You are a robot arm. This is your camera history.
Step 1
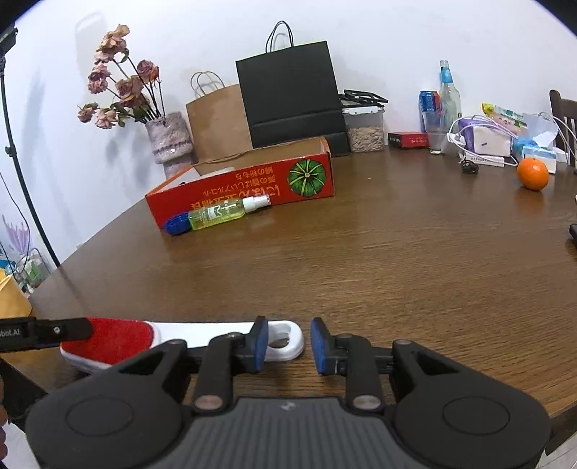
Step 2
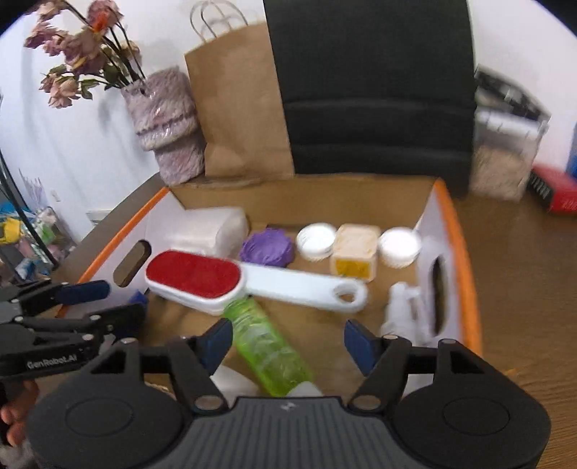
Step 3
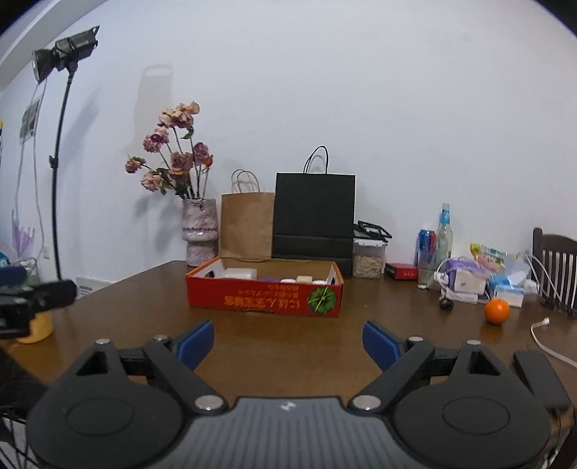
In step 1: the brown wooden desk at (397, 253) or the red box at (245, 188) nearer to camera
the brown wooden desk
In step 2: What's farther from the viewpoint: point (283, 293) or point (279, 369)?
point (283, 293)
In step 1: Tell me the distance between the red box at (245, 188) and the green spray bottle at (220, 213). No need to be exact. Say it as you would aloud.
six centimetres
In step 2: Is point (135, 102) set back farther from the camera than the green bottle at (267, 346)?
yes
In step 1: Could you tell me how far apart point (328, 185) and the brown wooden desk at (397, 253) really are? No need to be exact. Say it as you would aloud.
nineteen centimetres
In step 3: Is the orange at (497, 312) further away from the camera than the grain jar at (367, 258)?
no
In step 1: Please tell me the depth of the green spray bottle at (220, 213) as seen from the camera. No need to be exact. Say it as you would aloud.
forty centimetres
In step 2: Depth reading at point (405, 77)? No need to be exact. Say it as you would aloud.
twenty-four centimetres
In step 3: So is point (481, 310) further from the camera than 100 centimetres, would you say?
no
